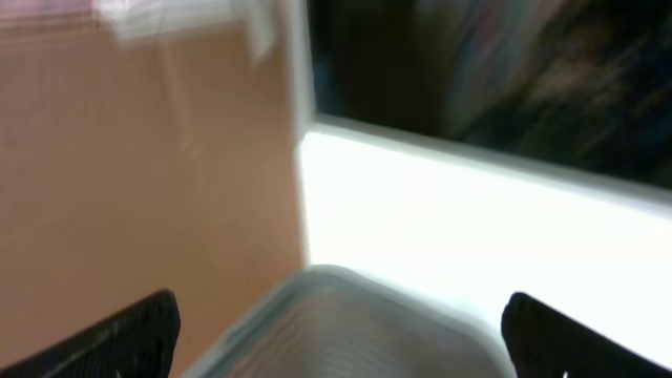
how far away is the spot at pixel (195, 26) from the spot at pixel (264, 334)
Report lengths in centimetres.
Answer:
41.4
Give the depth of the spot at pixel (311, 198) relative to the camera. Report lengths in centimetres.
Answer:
72.4
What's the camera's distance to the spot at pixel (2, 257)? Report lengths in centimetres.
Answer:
35.5
